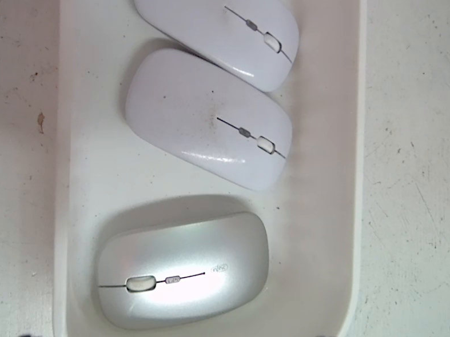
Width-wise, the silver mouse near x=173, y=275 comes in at 5.4 cm.
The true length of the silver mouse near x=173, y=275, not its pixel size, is 10.7 cm.
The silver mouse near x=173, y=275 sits 22.2 cm from the camera.
